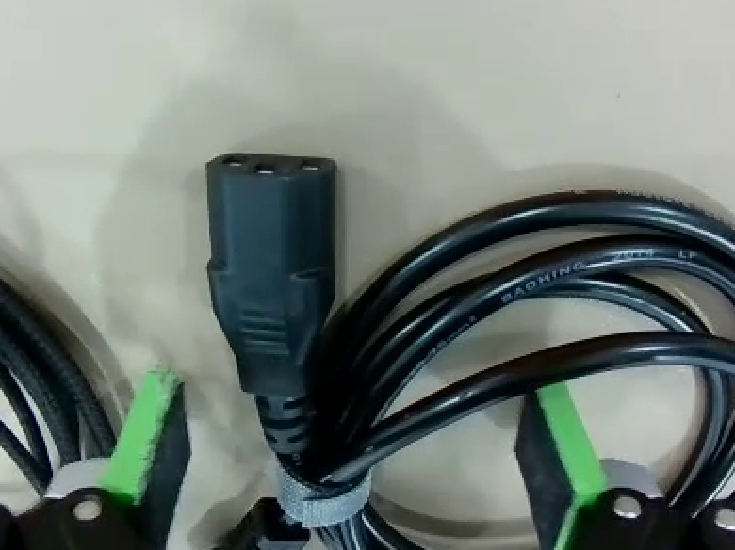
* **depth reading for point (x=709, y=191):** 12.9 centimeters
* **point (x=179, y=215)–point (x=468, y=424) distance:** 8.1 centimeters
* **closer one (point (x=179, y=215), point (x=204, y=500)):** point (x=179, y=215)
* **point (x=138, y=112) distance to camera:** 12.1 centimeters
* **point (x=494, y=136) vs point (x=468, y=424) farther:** point (x=468, y=424)
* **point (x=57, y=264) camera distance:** 13.7 centimeters
